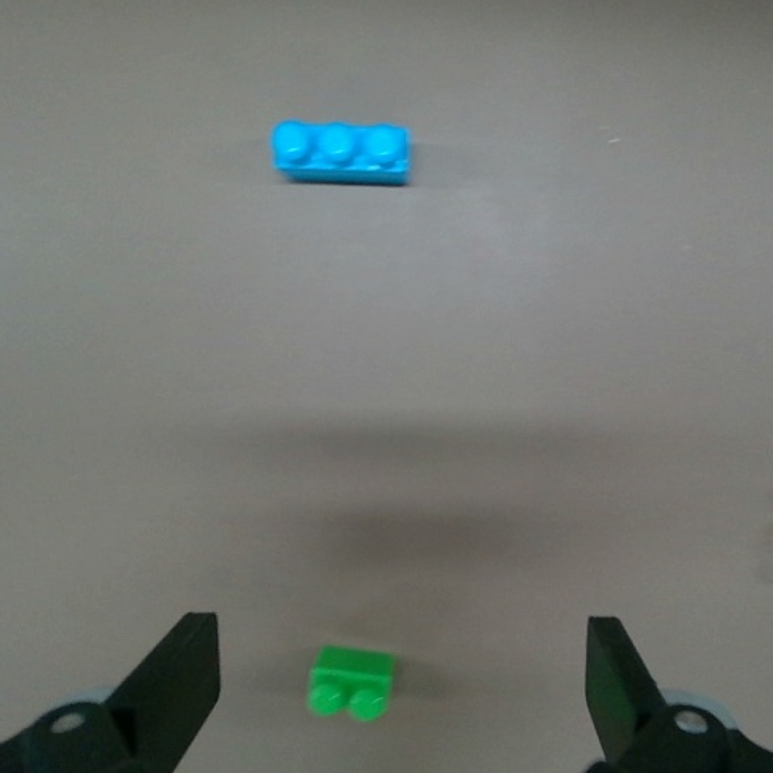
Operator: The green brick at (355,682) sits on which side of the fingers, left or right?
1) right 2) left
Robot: 2)
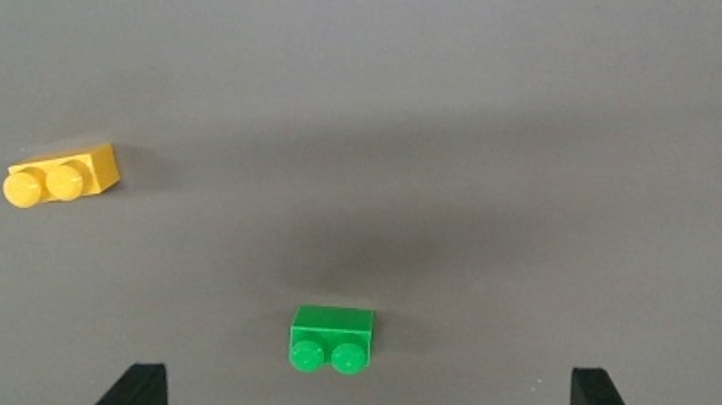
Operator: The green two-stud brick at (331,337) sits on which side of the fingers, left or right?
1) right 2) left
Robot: 2)
